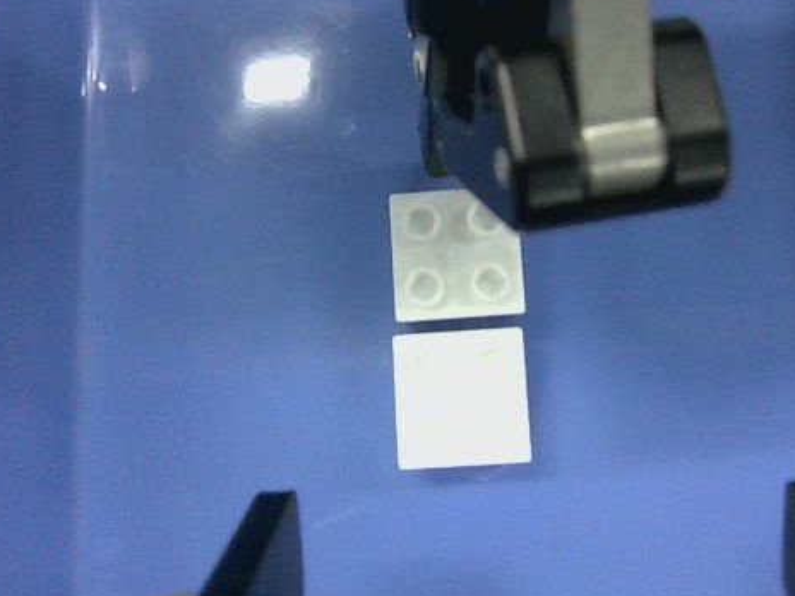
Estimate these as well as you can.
remaining TCP advance to the block @ x=461, y=382 - 0.034 meters
required lateral move for the block @ x=461, y=382 - Left
gripper-frame vertical shift to the block @ x=461, y=382 - 0.014 meters up
